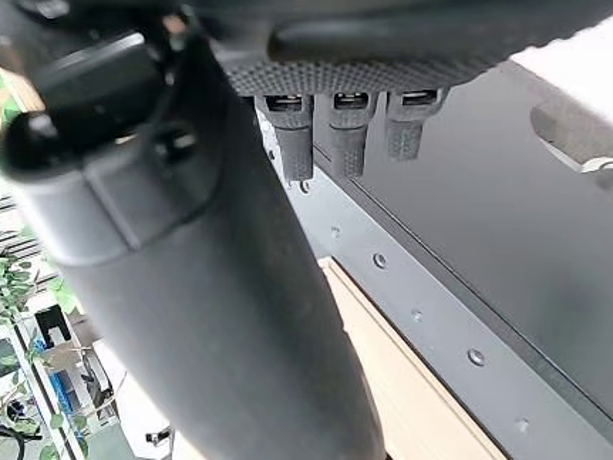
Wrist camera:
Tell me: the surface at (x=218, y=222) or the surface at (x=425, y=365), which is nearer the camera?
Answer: the surface at (x=218, y=222)
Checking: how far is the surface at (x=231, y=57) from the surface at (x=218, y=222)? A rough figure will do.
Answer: approximately 1 inch
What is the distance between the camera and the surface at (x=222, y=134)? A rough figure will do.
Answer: approximately 2 inches
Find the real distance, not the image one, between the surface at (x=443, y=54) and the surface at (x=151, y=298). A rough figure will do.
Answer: approximately 2 inches
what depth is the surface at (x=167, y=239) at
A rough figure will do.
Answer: approximately 2 inches
